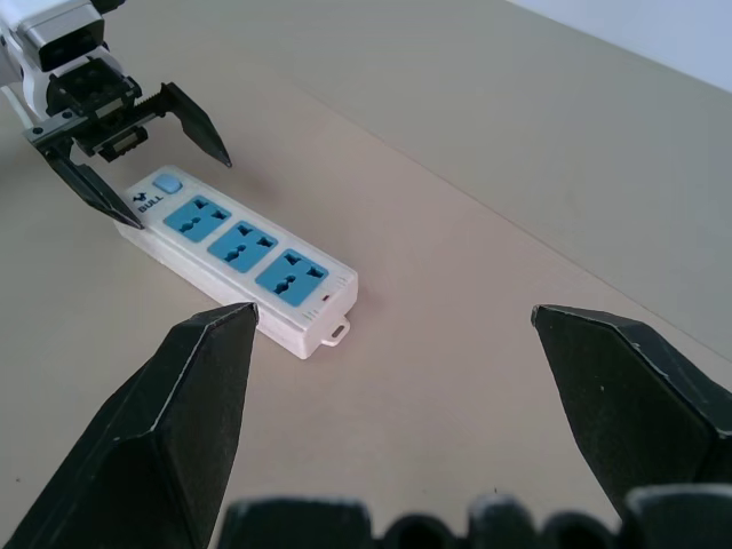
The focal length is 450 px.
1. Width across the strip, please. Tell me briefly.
Around 63 mm across.
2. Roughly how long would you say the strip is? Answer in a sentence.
It measures roughly 178 mm.
